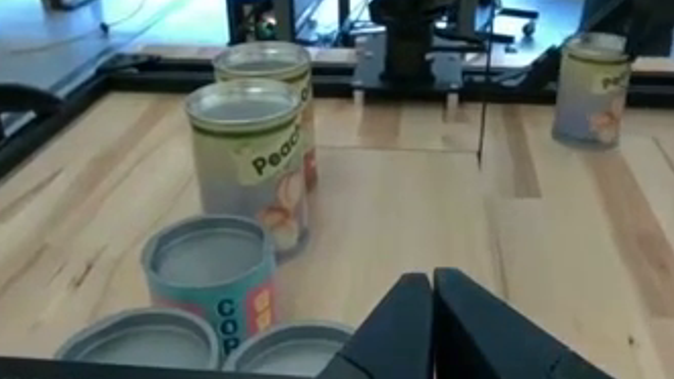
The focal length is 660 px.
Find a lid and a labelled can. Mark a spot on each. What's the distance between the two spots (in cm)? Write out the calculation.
Lid: at (212, 247), depth ≈ 34.0 cm
Labelled can: at (275, 62), depth ≈ 45.1 cm
Gap across the image ≈ 11.7 cm
Depth gap = 45.1 - 34.0 = 11.1 cm
Distance = √(gap across the image² + depth gap²) = √(11.7² + 11.1²) = 16.1 cm
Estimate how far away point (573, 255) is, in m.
0.497
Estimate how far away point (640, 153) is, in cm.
64.7
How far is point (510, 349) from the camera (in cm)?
7.6
